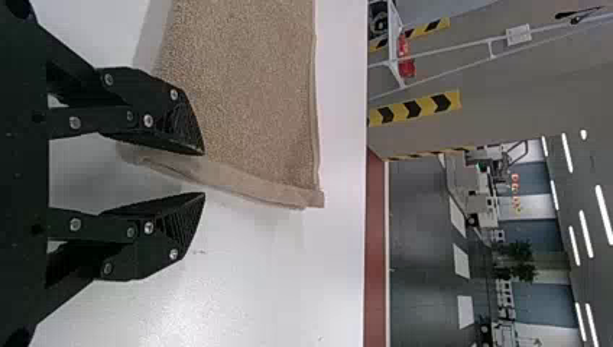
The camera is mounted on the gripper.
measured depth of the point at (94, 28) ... 17.7 cm.
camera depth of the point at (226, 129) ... 24.6 cm.
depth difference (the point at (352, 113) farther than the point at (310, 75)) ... 9.6 cm.
